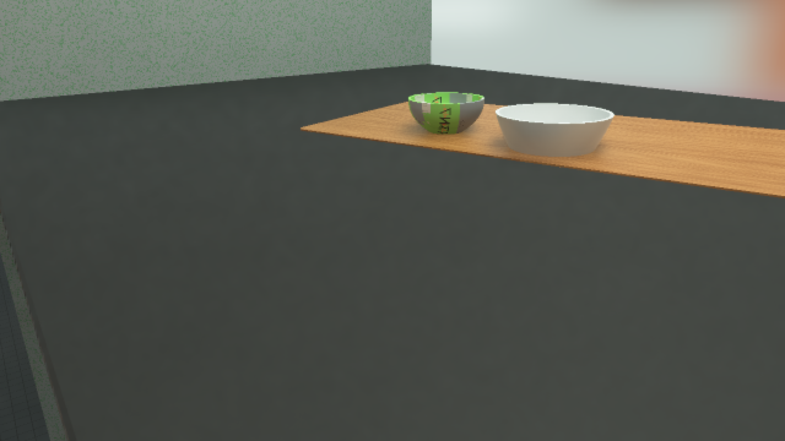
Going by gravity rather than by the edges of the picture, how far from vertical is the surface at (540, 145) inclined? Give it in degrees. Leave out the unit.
25

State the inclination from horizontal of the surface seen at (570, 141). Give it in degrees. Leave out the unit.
66

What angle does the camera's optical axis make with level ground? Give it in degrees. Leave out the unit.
20

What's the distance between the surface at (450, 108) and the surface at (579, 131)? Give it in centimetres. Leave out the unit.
14.4

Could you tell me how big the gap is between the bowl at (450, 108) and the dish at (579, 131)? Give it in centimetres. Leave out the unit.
3.1

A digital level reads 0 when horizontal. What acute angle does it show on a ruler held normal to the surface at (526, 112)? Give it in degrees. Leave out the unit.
21

